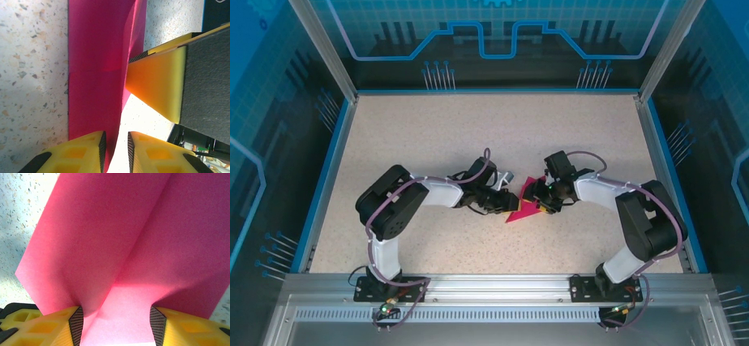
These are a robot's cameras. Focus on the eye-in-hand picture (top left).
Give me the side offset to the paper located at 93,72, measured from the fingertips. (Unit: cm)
Left: 1.6 centimeters

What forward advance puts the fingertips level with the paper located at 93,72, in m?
0.019 meters

